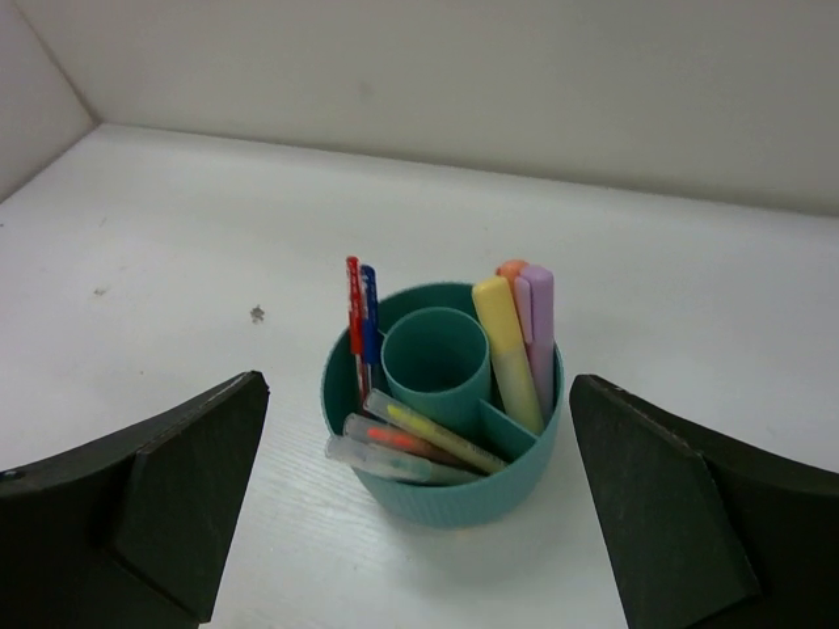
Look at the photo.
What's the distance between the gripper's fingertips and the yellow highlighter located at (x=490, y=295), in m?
around 0.154m
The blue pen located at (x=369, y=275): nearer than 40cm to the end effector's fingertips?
yes
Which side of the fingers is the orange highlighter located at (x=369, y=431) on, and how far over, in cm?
left: 2.6cm
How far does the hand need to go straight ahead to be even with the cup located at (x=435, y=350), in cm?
around 11.9cm
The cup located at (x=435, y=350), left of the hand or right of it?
right
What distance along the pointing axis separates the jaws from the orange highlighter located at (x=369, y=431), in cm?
around 5.4cm
